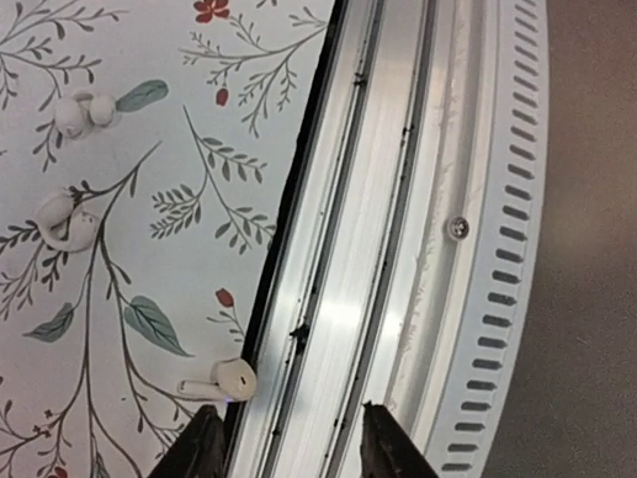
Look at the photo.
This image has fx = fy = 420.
end effector line-up move for the white oval earbud at [72, 122] (m; count right and down as positive): -0.093, -0.052
lateral move to align with the glossy white earbud at [234, 381] (m; count right as positive): -0.023
distance camera to the white oval earbud at [72, 122] (m): 0.158
